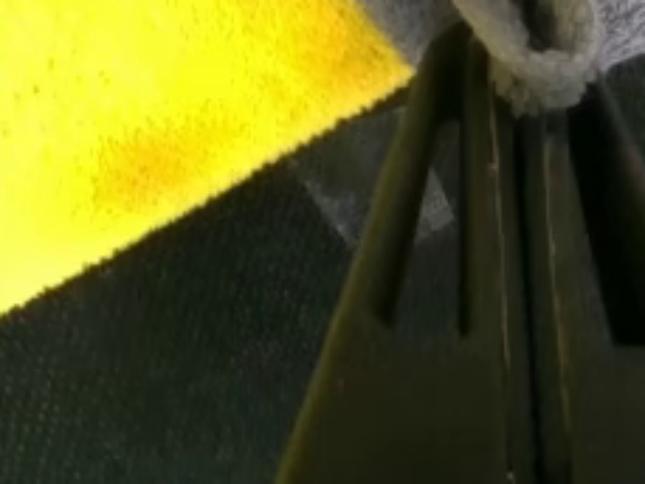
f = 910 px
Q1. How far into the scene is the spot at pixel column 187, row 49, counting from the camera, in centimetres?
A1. About 12 centimetres

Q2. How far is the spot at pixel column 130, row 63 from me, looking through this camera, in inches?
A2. About 5 inches

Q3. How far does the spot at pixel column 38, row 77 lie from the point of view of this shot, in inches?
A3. About 5 inches

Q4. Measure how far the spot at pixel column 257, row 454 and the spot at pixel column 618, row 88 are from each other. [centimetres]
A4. About 8 centimetres

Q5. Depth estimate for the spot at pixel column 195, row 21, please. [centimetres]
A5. About 12 centimetres

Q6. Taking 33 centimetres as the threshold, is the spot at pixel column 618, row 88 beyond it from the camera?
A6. No

